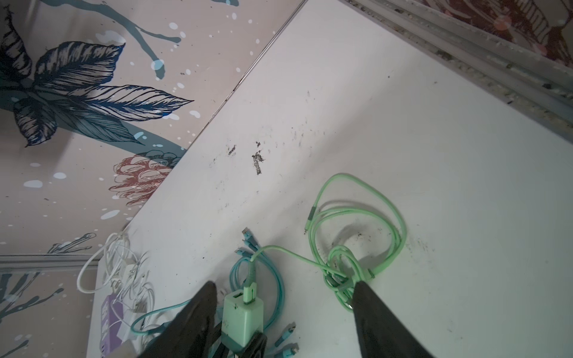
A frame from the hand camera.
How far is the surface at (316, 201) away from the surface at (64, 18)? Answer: 52.5 centimetres
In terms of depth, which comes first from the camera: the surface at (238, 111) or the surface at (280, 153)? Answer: The surface at (280, 153)
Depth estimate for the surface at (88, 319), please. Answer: 71.9 centimetres
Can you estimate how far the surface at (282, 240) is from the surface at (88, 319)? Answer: 90.1 centimetres
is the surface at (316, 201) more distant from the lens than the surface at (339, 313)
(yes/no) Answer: Yes
